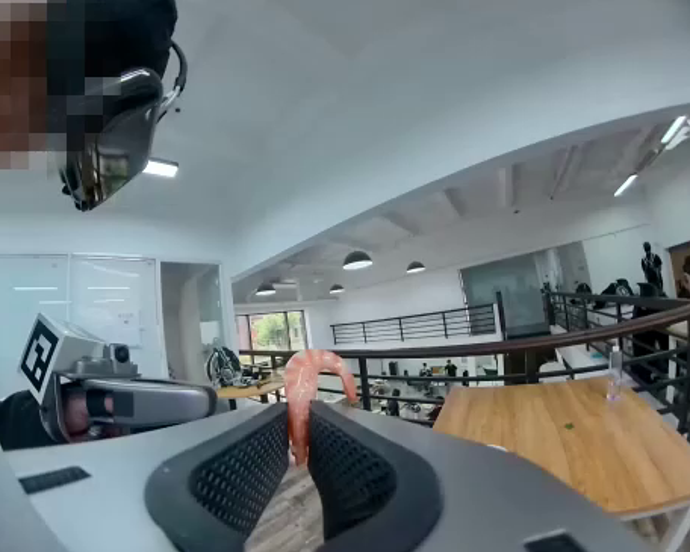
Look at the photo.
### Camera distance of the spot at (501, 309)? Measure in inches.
around 218.9 inches

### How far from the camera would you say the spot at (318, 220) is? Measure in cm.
around 215.9 centimetres

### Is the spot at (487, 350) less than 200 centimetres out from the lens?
yes

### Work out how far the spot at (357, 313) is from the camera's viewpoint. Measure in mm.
around 8222 millimetres

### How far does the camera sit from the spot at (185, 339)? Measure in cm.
around 286.7 centimetres

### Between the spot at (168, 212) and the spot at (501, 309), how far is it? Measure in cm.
around 736.1 centimetres

